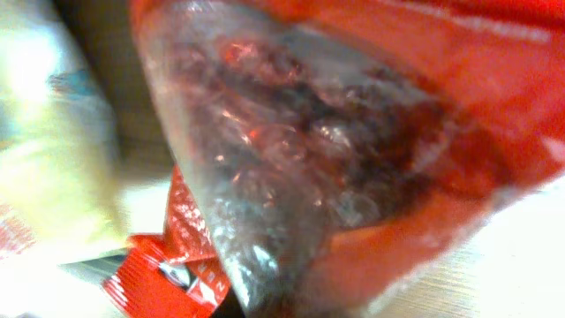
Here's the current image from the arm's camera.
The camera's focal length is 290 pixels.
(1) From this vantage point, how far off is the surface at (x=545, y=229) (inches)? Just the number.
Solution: 3.3
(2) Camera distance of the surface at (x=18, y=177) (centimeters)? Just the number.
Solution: 11.0
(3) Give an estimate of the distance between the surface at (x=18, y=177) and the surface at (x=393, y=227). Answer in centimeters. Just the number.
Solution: 14.1
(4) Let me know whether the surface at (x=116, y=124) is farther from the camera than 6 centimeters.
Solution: Yes
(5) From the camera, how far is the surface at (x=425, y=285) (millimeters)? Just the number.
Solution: 109
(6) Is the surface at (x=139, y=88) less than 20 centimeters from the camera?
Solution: Yes
